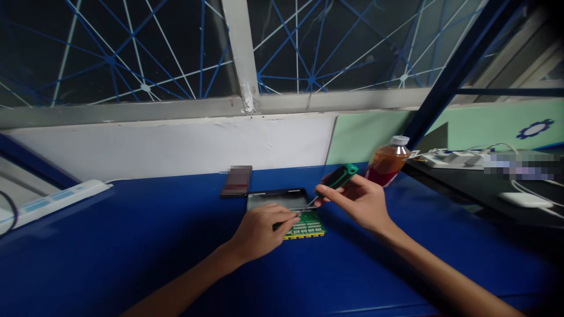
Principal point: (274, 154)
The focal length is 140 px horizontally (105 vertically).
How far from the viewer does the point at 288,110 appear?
1.536 feet

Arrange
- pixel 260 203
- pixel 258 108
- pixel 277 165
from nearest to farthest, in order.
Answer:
pixel 260 203 < pixel 258 108 < pixel 277 165

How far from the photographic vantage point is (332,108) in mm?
473

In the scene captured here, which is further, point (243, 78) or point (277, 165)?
point (277, 165)

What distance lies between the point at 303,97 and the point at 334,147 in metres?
0.242

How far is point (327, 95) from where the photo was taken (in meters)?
0.452

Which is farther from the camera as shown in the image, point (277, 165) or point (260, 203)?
point (277, 165)

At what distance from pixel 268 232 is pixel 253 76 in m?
0.461

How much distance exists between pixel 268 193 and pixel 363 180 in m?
0.229

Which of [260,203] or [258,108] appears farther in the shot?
[258,108]

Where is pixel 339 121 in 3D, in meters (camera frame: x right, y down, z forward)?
(0.189, -0.129, 0.394)

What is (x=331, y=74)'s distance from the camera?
420 millimetres

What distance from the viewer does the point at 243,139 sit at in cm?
41.1

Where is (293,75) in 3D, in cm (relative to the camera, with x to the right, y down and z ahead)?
(5.7, -32.1, 41.1)

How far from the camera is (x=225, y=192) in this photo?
37.8 centimetres

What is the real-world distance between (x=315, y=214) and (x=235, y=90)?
0.477 meters

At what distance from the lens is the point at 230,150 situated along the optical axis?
435 millimetres

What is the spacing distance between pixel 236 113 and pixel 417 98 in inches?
25.21

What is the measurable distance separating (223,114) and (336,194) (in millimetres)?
419

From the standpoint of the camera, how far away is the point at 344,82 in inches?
17.13

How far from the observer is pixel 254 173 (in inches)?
19.52

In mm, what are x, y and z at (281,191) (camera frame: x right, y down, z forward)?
(17, 125, 359)

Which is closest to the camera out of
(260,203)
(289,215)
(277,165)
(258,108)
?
(289,215)
